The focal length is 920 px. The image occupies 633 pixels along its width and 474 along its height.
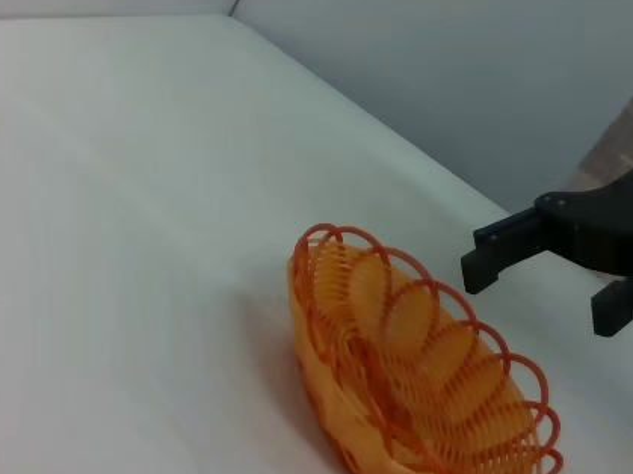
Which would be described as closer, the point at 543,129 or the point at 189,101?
the point at 189,101

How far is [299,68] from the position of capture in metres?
0.902

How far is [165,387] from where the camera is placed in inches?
15.69

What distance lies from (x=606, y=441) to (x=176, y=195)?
1.012 feet

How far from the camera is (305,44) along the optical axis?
0.924 metres

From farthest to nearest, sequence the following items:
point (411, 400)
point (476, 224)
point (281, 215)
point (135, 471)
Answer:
point (476, 224) → point (281, 215) → point (411, 400) → point (135, 471)

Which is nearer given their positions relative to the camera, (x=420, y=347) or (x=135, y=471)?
(x=135, y=471)

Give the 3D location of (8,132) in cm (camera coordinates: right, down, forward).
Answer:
(-17.0, -5.8, 50.5)

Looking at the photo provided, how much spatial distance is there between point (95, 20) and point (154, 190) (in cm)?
23.8

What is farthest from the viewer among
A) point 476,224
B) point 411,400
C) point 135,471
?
point 476,224

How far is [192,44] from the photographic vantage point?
79.3cm

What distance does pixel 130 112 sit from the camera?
61.1cm

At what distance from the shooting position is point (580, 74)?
864 mm

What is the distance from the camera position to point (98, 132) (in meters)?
0.562

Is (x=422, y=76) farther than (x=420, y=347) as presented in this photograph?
Yes

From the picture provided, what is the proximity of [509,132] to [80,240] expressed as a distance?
21.59 inches

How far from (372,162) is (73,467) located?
49.5 cm

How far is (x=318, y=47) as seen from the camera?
3.025 ft

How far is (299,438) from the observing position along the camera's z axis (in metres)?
0.419

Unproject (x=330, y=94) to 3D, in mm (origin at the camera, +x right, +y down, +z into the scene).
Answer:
(13, -137, 885)

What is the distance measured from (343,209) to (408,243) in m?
0.055

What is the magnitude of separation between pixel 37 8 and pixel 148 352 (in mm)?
341

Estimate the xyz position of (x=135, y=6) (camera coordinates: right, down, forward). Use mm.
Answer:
(-150, -191, 761)
